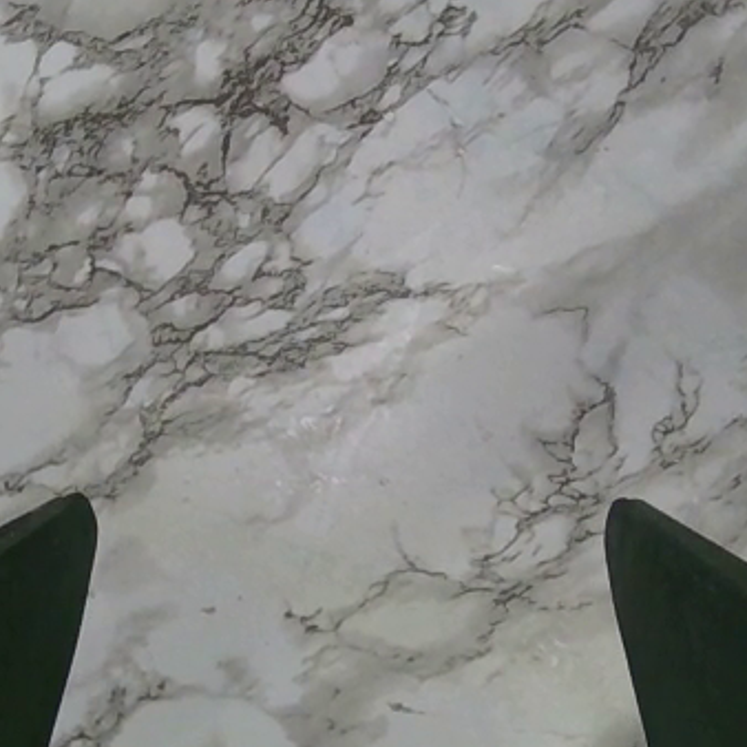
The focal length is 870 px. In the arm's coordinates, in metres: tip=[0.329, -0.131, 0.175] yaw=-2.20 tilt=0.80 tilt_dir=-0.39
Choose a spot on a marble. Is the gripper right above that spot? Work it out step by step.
Marble: at (363, 219)
Spot straight below the gripper: (477, 413)
Offset right in the image ≈ -0.039 m
Offset up in the image ≈ 0.068 m
Image right, in the arm's axes = (cos(yaw), sin(yaw)) = (cos(-2.20), sin(-2.20)) = (-0.589, -0.808)
Image up, in the arm's axes = (-sin(yaw), cos(yaw)) = (0.808, -0.589)
Move = offset right × image right + offset up × image up = -0.039 × (-0.589, -0.808) + 0.068 × (0.808, -0.589) = (0.078, -0.009) m
Target = tip + move = (0.329, -0.131) + (0.078, -0.009) = (0.407, -0.140) m
Length of the move = √(0.078² + (-0.009)²) = 0.079 m
Lined up (within 0.02 m)? 0.079 ≥ 0.02, so no
